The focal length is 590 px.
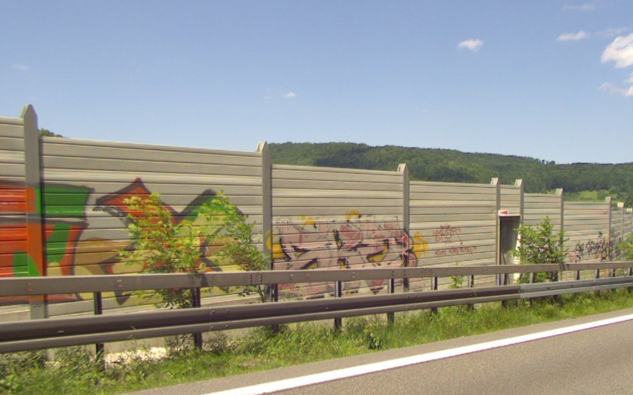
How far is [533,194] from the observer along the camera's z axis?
1749cm

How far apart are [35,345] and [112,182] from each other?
127 inches

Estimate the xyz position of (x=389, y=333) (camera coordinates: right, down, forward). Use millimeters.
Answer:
(1198, 2156, 9590)

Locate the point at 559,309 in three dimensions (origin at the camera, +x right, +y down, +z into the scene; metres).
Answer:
(5.49, 2.45, 13.29)

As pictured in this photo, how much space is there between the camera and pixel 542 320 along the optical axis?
12341 mm

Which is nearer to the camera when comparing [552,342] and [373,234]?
[552,342]

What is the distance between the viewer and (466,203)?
15.1 metres

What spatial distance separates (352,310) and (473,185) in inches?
289

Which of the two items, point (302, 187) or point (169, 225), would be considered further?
point (302, 187)

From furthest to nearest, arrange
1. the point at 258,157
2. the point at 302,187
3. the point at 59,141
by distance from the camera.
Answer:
1. the point at 302,187
2. the point at 258,157
3. the point at 59,141

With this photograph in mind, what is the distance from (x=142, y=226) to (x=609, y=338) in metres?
7.78

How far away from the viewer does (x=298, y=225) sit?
11240 millimetres

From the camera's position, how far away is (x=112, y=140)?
8.84 m

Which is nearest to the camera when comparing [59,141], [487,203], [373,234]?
[59,141]

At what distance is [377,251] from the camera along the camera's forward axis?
41.9ft

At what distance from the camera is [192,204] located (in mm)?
9665

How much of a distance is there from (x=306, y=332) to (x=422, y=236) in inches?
222

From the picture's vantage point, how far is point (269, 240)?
10778 mm

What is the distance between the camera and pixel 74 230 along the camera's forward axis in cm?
836

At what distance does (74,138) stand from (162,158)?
4.53ft

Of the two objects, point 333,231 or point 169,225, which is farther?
point 333,231

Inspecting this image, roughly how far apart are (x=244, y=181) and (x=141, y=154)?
1976 mm

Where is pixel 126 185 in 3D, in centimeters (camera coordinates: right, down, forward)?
(-288, -16, 895)
